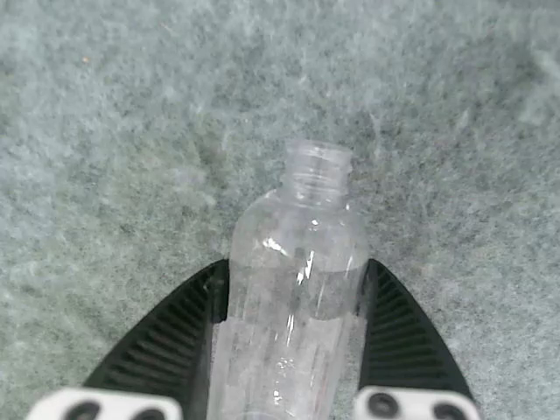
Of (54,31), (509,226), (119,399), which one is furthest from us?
(509,226)

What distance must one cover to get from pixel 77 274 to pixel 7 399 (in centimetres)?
6.8

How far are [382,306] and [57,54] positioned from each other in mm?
118

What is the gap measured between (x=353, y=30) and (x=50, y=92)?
0.302ft

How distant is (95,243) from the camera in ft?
0.45

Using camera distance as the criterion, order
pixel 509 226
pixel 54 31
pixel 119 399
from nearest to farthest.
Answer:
pixel 119 399 < pixel 54 31 < pixel 509 226

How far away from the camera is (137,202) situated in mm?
131

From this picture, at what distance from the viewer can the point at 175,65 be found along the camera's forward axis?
117mm

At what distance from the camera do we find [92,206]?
13.1 centimetres

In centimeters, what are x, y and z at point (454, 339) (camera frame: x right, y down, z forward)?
(6.3, 4.9, 15.1)

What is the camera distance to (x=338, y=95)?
4.72 inches

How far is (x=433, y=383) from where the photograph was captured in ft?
0.27

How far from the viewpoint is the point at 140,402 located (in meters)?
0.07

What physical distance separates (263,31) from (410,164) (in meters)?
0.06

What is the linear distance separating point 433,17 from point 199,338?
108mm

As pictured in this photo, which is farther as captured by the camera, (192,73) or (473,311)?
(473,311)

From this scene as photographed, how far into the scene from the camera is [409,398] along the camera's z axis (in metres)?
0.08

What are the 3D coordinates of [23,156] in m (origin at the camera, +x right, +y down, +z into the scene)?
(-0.085, -0.017, 0.126)

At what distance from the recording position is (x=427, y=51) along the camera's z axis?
0.380 ft

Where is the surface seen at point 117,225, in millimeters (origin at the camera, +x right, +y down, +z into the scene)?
(-58, 5, 134)

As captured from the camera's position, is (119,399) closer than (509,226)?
Yes

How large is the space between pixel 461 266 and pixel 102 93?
132 mm
